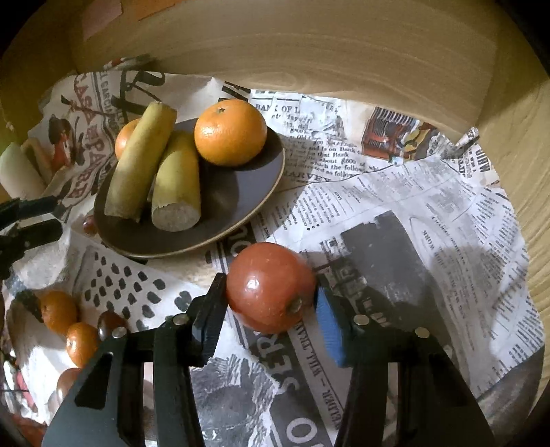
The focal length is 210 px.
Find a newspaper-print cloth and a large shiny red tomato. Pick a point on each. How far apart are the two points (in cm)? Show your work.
Newspaper-print cloth: pixel (405, 218), depth ~ 15.2 cm
Large shiny red tomato: pixel (270, 283), depth ~ 9.2 cm
Offset across the image ~ 11.9 cm
Depth offset = 15.2 - 9.2 = 6.0 cm
Total distance = sqrt(offset across the image**2 + depth offset**2) = sqrt(11.9**2 + 6.0**2) = 13.3 cm
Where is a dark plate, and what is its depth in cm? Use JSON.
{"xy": [232, 194], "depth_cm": 16.7}
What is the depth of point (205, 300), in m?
0.090
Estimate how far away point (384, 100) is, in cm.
20.9
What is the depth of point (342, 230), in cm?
14.9
